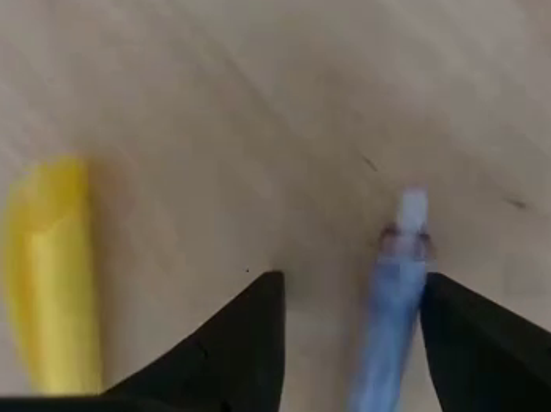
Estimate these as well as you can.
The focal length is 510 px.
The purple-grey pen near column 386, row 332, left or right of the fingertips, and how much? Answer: Right 8 mm
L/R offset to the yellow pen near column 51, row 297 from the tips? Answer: Left 62 mm
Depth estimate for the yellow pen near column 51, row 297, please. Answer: 102 mm
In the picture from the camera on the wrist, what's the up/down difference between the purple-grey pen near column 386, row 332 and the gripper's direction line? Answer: Down 8 mm
